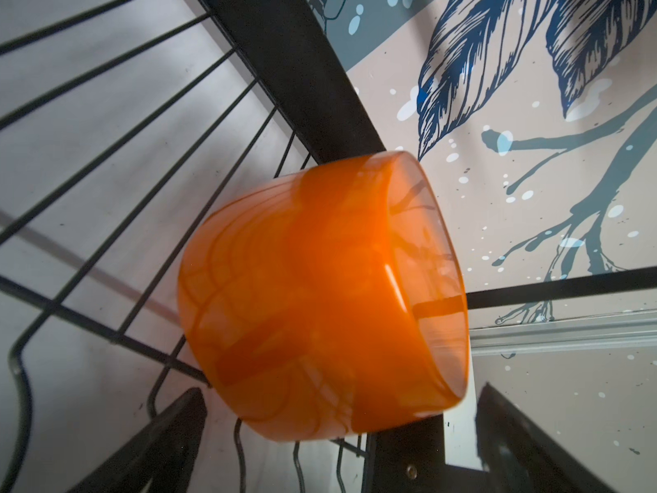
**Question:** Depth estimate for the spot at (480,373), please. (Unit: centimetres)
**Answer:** 57.6 centimetres

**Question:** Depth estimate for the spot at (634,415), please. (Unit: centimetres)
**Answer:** 40.7 centimetres

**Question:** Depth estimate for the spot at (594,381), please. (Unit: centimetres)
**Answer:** 45.8 centimetres

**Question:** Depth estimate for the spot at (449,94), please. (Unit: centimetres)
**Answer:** 30.4 centimetres

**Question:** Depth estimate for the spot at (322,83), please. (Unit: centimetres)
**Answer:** 16.8 centimetres

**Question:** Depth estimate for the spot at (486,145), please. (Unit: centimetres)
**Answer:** 33.3 centimetres

